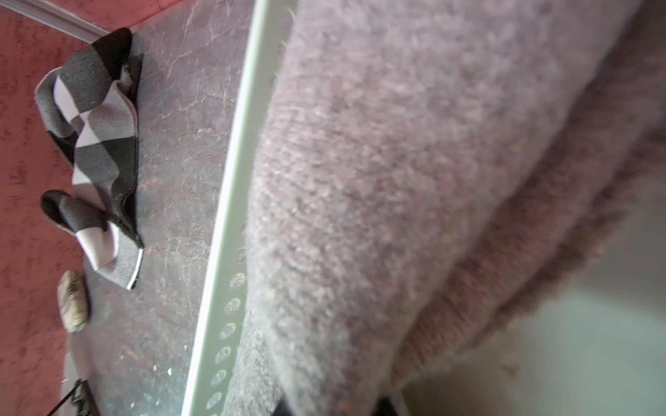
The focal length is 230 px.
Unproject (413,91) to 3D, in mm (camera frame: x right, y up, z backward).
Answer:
(19, 24, -52)

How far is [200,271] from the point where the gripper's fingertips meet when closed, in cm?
25.3

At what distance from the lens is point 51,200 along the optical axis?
46.2 cm

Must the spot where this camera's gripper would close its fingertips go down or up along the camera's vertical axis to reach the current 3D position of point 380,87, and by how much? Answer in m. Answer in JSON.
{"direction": "up", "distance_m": 0.076}

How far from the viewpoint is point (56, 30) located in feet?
1.769

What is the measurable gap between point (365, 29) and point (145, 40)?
0.579 metres

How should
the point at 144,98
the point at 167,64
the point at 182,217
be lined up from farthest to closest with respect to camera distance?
1. the point at 144,98
2. the point at 167,64
3. the point at 182,217

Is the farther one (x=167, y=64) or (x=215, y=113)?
(x=167, y=64)

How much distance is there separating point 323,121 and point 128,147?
54.1cm

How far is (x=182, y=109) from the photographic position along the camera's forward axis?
13.36 inches

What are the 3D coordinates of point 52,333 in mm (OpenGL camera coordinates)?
(-785, -339, -661)

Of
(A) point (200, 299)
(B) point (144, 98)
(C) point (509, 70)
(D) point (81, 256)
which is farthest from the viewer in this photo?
(D) point (81, 256)

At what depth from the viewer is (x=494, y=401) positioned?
118mm

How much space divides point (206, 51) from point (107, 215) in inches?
15.84

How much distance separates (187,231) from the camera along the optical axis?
0.313 m

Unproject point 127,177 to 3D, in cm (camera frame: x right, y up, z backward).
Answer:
(-37.8, 4.9, -43.7)

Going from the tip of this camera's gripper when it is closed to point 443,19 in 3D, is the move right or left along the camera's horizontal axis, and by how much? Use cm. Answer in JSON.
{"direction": "right", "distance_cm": 2.4}

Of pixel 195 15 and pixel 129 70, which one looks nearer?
pixel 195 15

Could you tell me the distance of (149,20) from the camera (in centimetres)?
43.8

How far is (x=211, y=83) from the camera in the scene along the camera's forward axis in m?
0.296

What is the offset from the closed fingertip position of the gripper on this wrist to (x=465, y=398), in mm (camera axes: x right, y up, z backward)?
(73, -46, -30)

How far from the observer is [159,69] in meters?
0.398

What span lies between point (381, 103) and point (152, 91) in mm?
509

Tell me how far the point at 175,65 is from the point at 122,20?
0.279 meters

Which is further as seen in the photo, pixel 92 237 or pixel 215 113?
pixel 92 237

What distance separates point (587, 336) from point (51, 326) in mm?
1086

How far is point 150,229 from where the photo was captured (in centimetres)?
38.2
